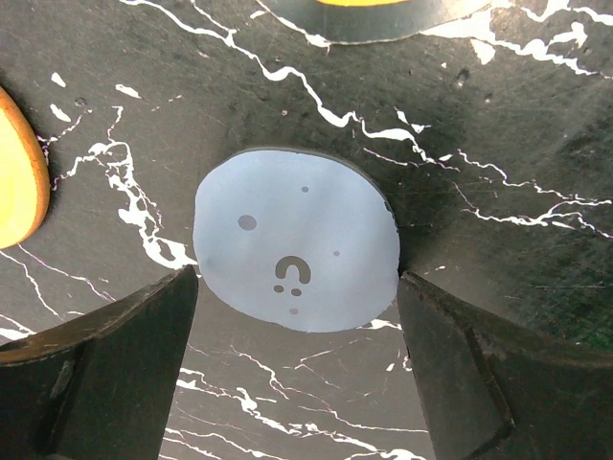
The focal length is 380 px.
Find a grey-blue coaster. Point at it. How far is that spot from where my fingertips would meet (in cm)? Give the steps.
Where the fingertips would meet: at (294, 280), depth ~ 14.9 cm
Grey-blue coaster: at (295, 251), depth ~ 14.4 cm
Ahead = object depth - fingertip depth = 14.4 - 14.9 = -0.5 cm
Right of the fingertips ~ 0.0 cm
Down from the fingertips ~ -1.2 cm
Total distance = sqrt(ahead**2 + right**2 + down**2) = sqrt((-0.5)**2 + 0.0**2 + (-1.2)**2) = 1.3 cm
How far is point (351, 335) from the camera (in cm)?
17.2
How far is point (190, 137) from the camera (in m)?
0.129
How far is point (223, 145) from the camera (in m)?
0.129
